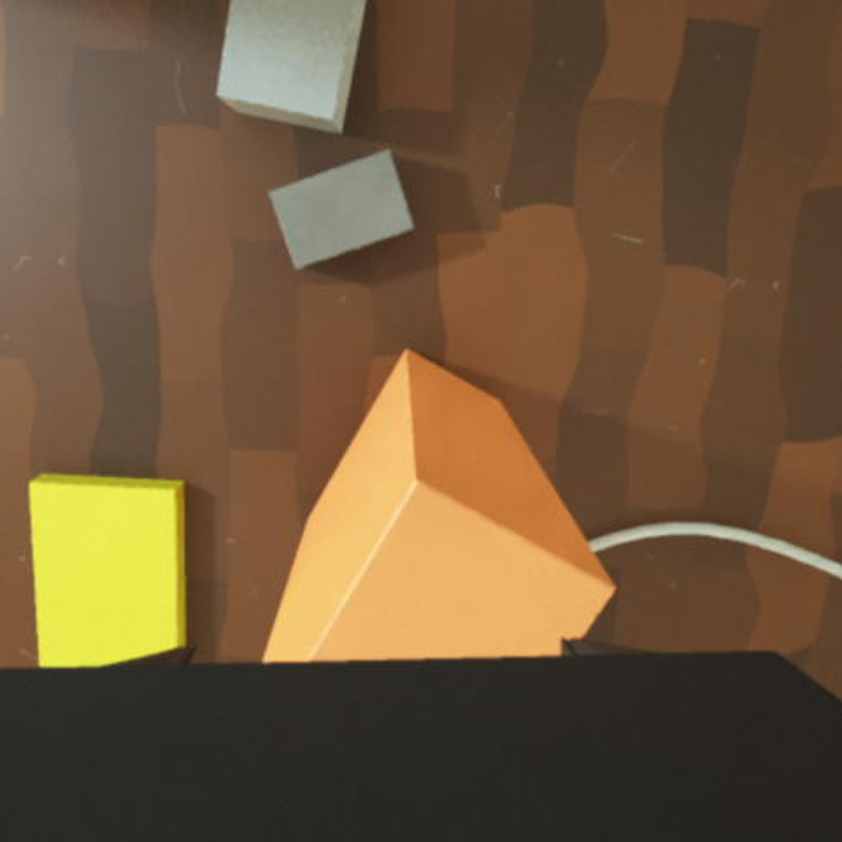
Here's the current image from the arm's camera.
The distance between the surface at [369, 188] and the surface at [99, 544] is 247mm.
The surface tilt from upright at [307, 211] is 90°.
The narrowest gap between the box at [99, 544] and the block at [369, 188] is 141mm.
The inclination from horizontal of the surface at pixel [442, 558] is 0°.
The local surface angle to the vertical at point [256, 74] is 90°.
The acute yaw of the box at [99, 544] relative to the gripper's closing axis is 86°.
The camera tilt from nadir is 13°.
